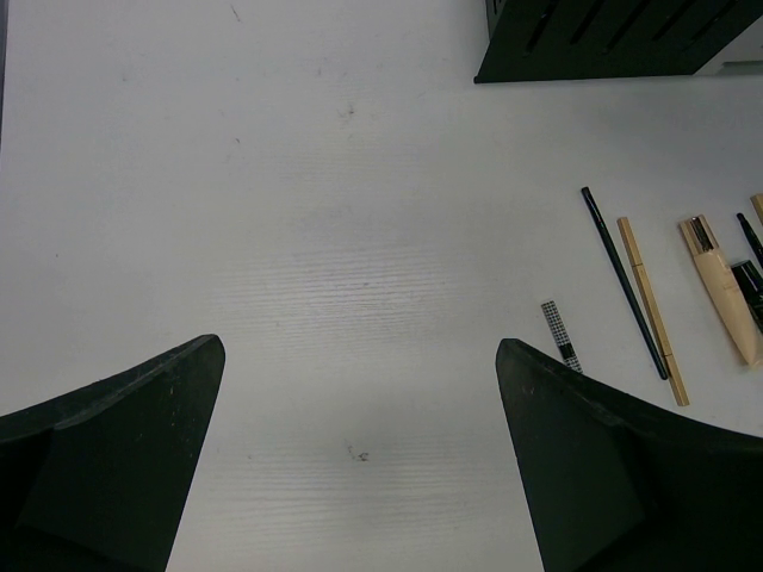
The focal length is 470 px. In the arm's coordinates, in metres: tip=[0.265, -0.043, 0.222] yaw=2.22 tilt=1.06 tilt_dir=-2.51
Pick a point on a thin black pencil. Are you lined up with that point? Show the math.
Thin black pencil: pixel (587, 191)
Spot straight below the gripper: (360, 363)
Gap right in the image ≈ 0.182 m
Gap up in the image ≈ 0.138 m
Image right, in the arm's axes = (cos(yaw), sin(yaw)) = (cos(2.22), sin(2.22)) = (-0.605, 0.797)
Image up, in the arm's axes = (-sin(yaw), cos(yaw)) = (-0.797, -0.605)
Move = gap right × image right + gap up × image up = 0.182 × (-0.605, 0.797) + 0.138 × (-0.797, -0.605) = (-0.220, 0.062) m
Target = tip + move = (0.265, -0.043) + (-0.220, 0.062) = (0.045, 0.019) m
Distance to move = √((-0.220)² + 0.062²) = 0.229 m
Lined up (within 0.02 m)? 0.229 ≥ 0.02, so no
